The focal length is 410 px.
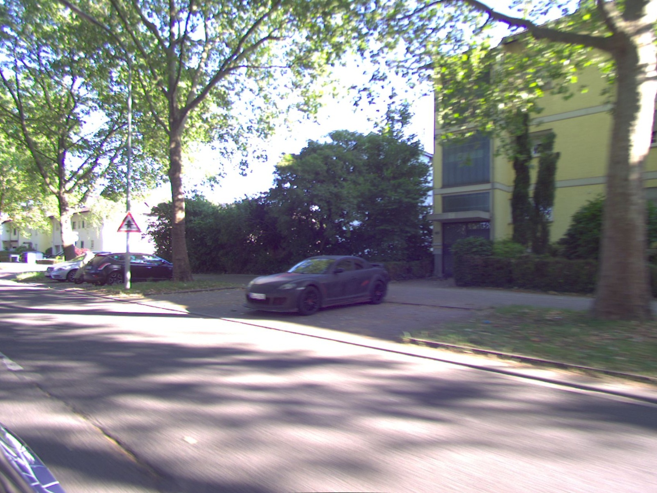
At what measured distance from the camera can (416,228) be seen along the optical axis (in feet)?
63.9

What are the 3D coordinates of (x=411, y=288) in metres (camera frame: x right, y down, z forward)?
(3.01, 1.47, 14.65)

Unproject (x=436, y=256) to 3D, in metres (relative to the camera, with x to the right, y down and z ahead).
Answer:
(5.05, 0.47, 18.97)

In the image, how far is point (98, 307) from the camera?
11404mm

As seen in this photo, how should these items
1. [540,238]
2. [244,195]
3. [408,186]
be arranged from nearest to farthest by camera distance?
[540,238]
[408,186]
[244,195]

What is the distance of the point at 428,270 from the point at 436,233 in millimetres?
1712

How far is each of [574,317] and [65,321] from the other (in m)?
10.5

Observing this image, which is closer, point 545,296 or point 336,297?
point 336,297

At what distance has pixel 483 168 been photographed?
1770cm

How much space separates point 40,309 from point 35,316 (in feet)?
5.01

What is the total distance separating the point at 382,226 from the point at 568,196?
302 inches

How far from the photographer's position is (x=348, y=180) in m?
19.4

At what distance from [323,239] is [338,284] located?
34.2 ft

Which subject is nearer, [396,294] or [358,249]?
[396,294]

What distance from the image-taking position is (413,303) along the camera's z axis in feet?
35.9

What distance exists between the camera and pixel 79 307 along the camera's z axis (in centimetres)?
1134

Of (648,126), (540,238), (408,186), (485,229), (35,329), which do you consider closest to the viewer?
(648,126)

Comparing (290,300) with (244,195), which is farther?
(244,195)

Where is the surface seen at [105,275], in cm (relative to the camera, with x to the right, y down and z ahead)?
(-902, 115, 1692)

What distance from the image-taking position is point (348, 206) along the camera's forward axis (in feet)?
55.4

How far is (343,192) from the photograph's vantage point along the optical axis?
17.2 metres

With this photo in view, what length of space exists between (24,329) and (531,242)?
1395 cm

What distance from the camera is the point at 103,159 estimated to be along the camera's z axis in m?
26.6
